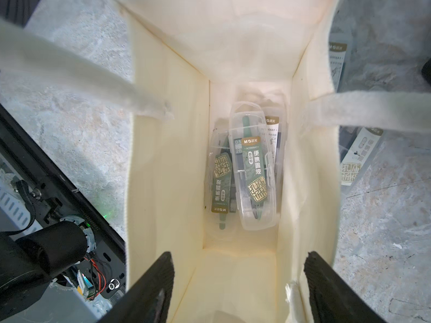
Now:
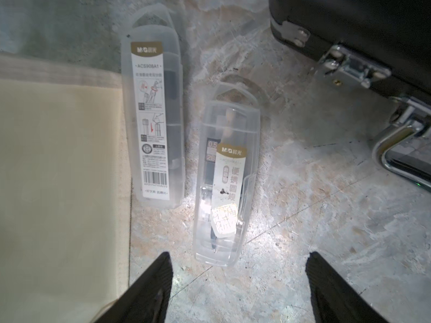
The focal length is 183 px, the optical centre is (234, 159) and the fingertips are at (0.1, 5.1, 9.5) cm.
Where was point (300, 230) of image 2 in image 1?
[384, 200]
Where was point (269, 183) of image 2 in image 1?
[376, 161]
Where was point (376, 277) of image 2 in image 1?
[424, 247]
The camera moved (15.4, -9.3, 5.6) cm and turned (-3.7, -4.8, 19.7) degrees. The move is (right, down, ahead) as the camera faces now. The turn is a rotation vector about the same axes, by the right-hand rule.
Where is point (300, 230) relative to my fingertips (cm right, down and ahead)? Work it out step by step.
In image 1: (384, 200)
Lens distortion: small
Without the rotation = (384, 200) rotated by (3.7, 4.8, -19.7) degrees = (414, 131)
Shift in x = 414 - 300 = 114 px
Pixels from centre = 414 - 234 = 180 px
Depth = (focal length × move right - pixels from centre × move ahead) / shift = (183 × 15.4 - 180 × 5.6) / 114 = (2818.2 - 1008) / 114 = 1810.2 / 114 = 15.9 cm
Right of the camera ≈ 5.7 cm
Down from the camera ≈ 5.8 cm
From the fingertips = (right, down, depth) - fingertips = (5.7, 5.8, 15.9) - (0.1, 5.1, 9.5) = (5.6, 0.7, 6.4) cm
Would the fingertips close on that exact spot? no
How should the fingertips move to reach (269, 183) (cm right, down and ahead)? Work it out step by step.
In image 1: (376, 161)
Lens distortion: small
Without the rotation = (376, 161) rotated by (3.7, 4.8, -19.7) degrees = (393, 94)
Shift in x = 393 - 269 = 124 px
Pixels from centre = 393 - 234 = 159 px
Depth = (focal length × move right - pixels from centre × move ahead) / shift = (183 × 15.4 - 159 × 5.6) / 124 = (2818.2 - 890.4) / 124 = 1927.8 / 124 = 15.5 cm
Right of the camera = (x - centre x) × depth / focal length = (269 - 234) × 15.5 / 183 = 3.0 cm
Down from the camera = (y - centre y) × depth / focal length = (183 - 159) × 15.5 / 183 = 2.0 cm
From the fingertips = (right, down, depth) - fingertips = (3.0, 2.0, 15.5) - (0.1, 5.1, 9.5) = (2.9, -3.1, 6.0) cm
Would the fingertips close on that exact spot? no
